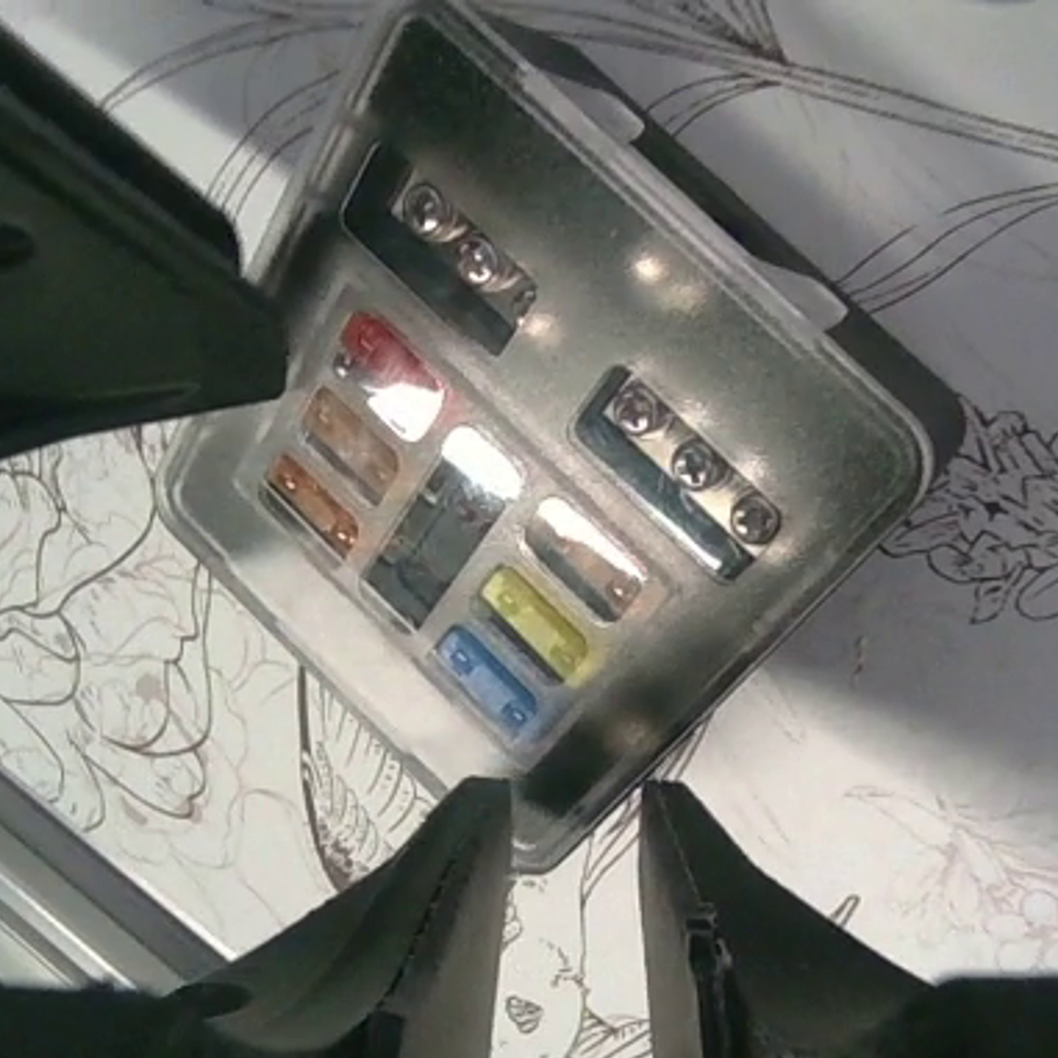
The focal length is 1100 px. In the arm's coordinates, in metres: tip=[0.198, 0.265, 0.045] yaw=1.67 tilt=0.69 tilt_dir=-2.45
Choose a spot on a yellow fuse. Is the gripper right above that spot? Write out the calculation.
Yellow fuse: pixel (520, 609)
Spot straight below the gripper: (557, 796)
Gap right in the picture ≈ -0.004 m
Gap up in the picture ≈ 0.027 m
Picture right, in the arm's axes = (cos(yaw), sin(yaw)) = (cos(1.67), sin(1.67)) = (-0.099, 0.995)
Picture up, in the arm's axes = (-sin(yaw), cos(yaw)) = (-0.995, -0.099)
Move = gap right * picture right + gap up * picture up = -0.004 * (-0.099, 0.995) + 0.027 * (-0.995, -0.099) = (-0.026, -0.007) m
New position = tip + move = (0.198, 0.265) + (-0.026, -0.007) = (0.172, 0.258) m
Distance to move = sqrt((-0.026)^2 + (-0.007)^2) = 0.027 m
Lined up (within 0.02 m)? 0.027 >= 0.02, so no
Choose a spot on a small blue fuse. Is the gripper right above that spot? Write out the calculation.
Small blue fuse: pixel (484, 678)
Spot straight below the gripper: (557, 796)
Gap right in the picture ≈ -0.010 m
Gap up in the picture ≈ 0.016 m
Picture right, in the arm's axes = (cos(yaw), sin(yaw)) = (cos(1.67), sin(1.67)) = (-0.099, 0.995)
Picture up, in the arm's axes = (-sin(yaw), cos(yaw)) = (-0.995, -0.099)
Move = gap right * picture right + gap up * picture up = -0.010 * (-0.099, 0.995) + 0.016 * (-0.995, -0.099) = (-0.015, -0.012) m
New position = tip + move = (0.198, 0.265) + (-0.015, -0.012) = (0.183, 0.253) m
Distance to move = sqrt((-0.015)^2 + (-0.012)^2) = 0.019 m
Lined up (within 0.02 m)? 0.019 < 0.02, so yes
